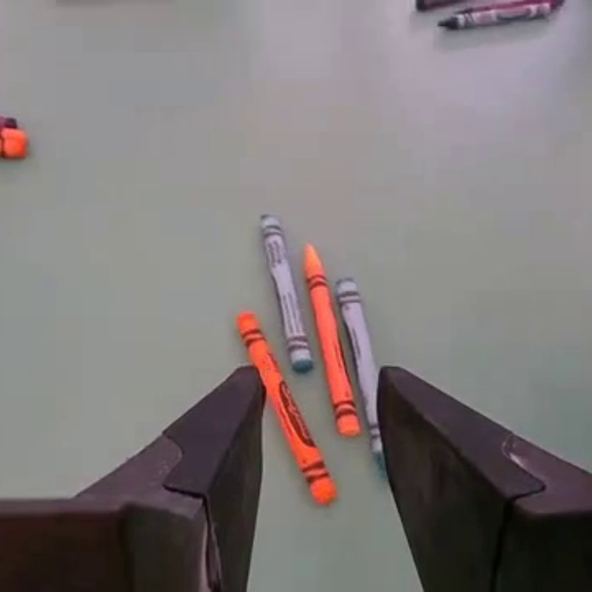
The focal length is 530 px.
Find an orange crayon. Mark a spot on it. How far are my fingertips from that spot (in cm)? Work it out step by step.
Where the fingertips would meet: pixel (320, 394), depth ≈ 11.0 cm
Orange crayon: pixel (293, 426), depth ≈ 20.8 cm
Ahead = object depth - fingertip depth = 20.8 - 11.0 = 9.8 cm
Right of the fingertips ≈ -0.1 cm
Down from the fingertips ≈ 3.0 cm
Distance = sqrt(ahead^2 + right^2 + down^2) = sqrt(9.8^2 + (-0.1)^2 + 3.0^2) = 10.2 cm
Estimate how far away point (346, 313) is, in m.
0.237
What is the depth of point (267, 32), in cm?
37.0
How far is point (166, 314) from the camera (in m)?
0.236
